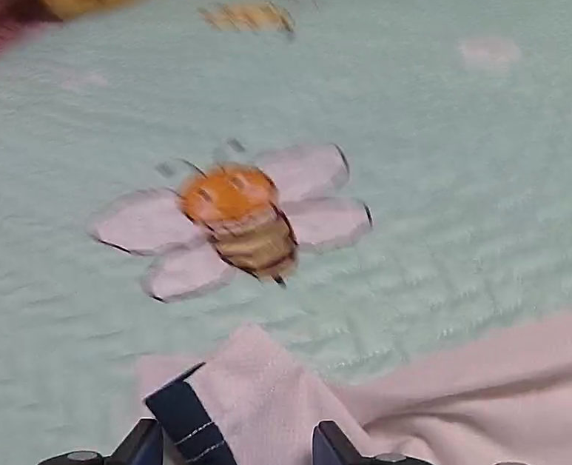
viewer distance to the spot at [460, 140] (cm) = 30.9
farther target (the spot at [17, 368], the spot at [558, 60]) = spot at [558, 60]
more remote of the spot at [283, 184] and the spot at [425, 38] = spot at [425, 38]
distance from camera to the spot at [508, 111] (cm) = 33.0
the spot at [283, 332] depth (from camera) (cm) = 21.8
